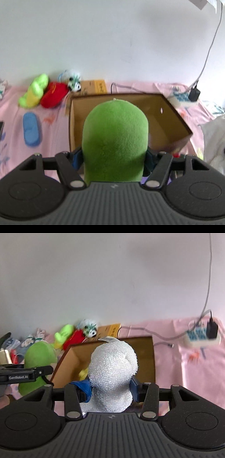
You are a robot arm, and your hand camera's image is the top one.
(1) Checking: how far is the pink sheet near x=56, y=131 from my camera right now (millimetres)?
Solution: Looks like 409 mm.
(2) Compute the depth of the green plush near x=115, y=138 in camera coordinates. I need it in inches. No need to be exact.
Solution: It's 4 in away.
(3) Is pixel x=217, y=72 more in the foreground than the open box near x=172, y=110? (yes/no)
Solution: no
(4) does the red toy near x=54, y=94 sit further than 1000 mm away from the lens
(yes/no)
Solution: no
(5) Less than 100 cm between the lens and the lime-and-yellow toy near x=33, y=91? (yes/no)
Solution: yes
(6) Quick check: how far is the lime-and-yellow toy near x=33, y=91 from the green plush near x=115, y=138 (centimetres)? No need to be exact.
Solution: roughly 46 cm
